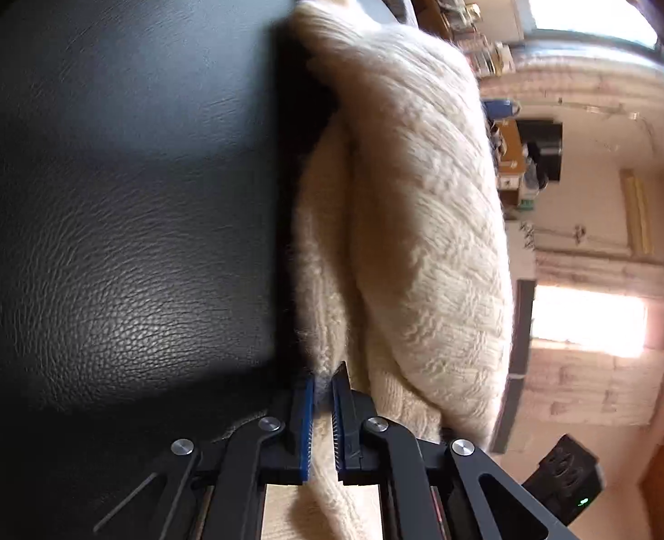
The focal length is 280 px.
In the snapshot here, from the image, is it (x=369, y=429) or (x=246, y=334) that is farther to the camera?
(x=246, y=334)

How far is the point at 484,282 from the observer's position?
0.333ft

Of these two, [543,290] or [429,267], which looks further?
[543,290]

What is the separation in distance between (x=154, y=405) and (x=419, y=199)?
0.405 feet

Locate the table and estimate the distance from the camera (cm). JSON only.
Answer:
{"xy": [115, 246], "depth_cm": 7.1}

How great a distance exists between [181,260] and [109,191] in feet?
0.123

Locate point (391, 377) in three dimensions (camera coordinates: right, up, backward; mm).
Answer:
(25, -44, -109)

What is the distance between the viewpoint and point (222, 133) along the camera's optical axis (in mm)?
101

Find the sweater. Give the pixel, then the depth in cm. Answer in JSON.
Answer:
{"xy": [416, 211], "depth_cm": 10.0}

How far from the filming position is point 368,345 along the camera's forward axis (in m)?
0.117

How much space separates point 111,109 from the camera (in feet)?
0.206

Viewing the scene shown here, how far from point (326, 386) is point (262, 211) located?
0.262 feet

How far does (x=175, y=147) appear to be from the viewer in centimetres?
8.6

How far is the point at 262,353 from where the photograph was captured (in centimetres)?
11.8

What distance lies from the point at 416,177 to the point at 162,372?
4.63 inches

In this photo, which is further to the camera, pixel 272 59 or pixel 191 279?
pixel 272 59

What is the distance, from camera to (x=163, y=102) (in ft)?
0.256

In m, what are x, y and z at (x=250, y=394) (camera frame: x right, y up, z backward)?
(-0.036, -0.054, -0.112)

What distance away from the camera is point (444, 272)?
0.099 meters
